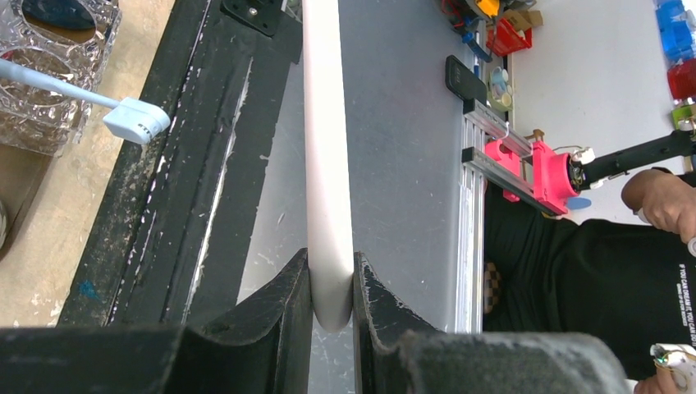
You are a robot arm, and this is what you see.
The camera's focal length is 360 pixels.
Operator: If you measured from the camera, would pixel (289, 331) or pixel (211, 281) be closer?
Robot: pixel (289, 331)
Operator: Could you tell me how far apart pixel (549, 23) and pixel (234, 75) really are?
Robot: around 112.2 inches
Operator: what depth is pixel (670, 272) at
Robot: around 29.0 inches
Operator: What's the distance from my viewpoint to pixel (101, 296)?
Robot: around 12.1 inches
